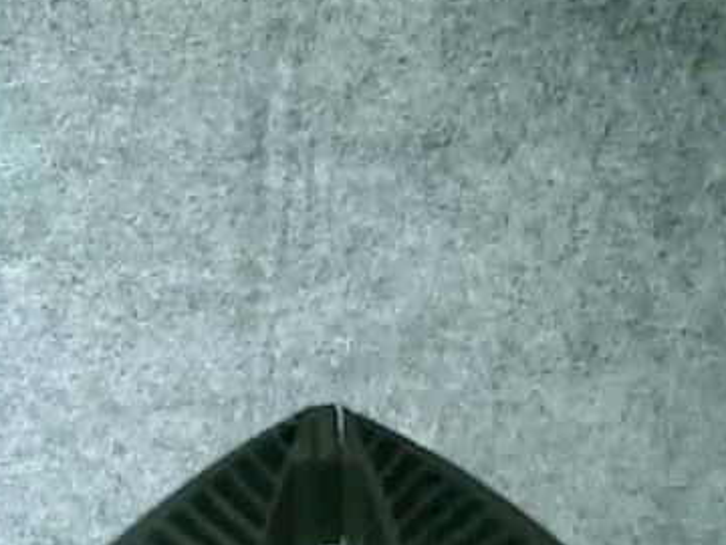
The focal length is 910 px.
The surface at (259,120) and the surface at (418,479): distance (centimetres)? About 10.2 centimetres apart.
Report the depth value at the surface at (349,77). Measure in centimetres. Somewhere near 19.6 centimetres.
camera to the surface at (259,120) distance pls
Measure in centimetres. That's 19.3 centimetres.
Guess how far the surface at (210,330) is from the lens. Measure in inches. I'd say 7.9 inches.
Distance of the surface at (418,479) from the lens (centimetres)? I'd say 11.5 centimetres.
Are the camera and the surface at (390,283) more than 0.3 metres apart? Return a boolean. False
